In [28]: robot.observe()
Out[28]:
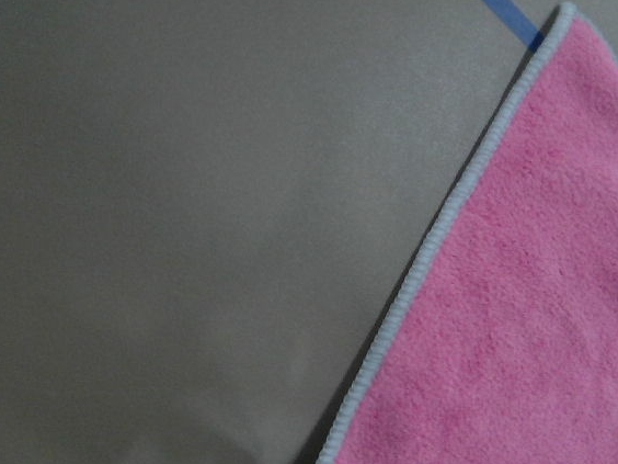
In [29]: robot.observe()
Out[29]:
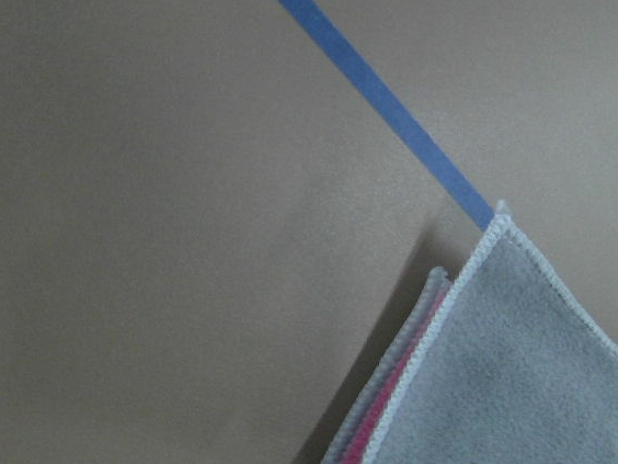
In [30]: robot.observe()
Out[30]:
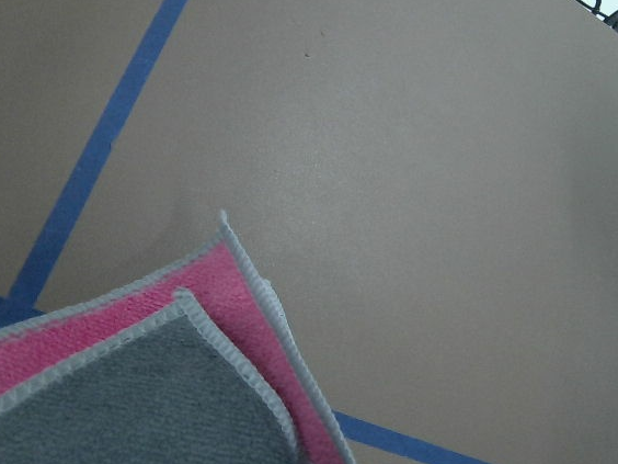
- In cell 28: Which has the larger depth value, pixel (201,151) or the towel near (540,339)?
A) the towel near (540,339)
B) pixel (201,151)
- A
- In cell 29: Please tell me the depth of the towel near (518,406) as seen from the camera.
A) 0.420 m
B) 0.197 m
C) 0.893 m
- B
